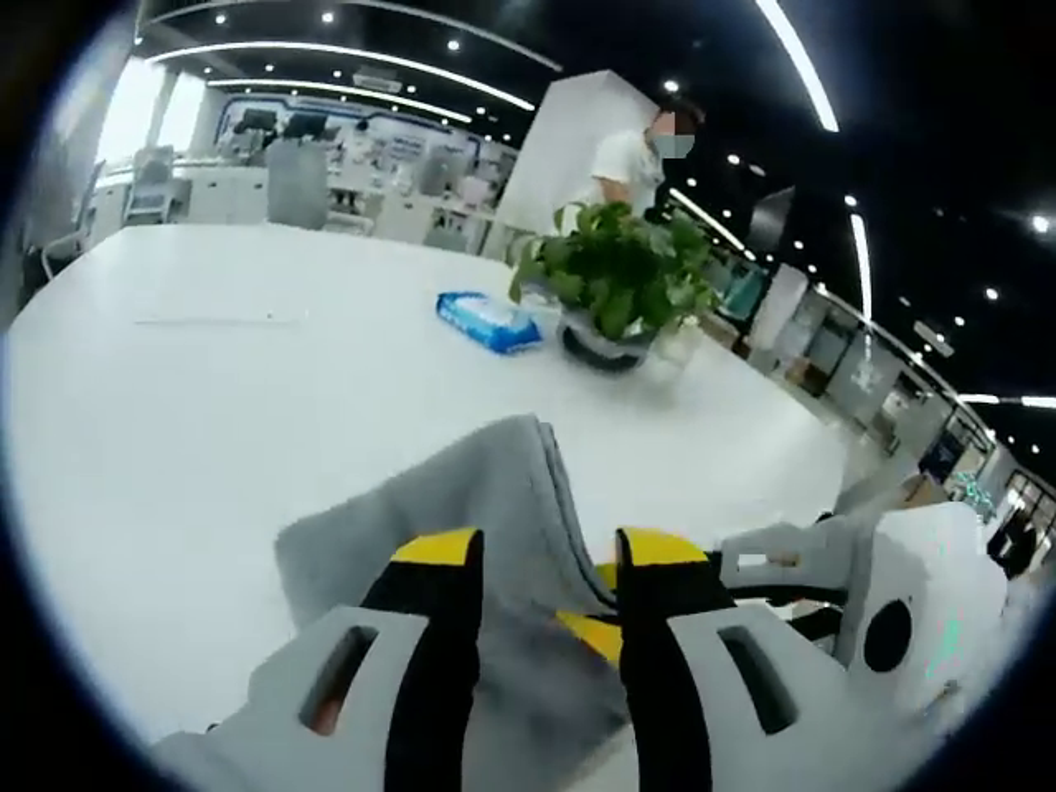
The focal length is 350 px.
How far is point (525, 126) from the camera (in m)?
4.137
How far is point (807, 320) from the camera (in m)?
4.448
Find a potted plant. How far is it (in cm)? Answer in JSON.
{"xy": [624, 276], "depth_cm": 52.9}
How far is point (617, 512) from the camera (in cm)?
32.7
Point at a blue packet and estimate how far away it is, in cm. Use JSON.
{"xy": [492, 322], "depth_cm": 53.4}
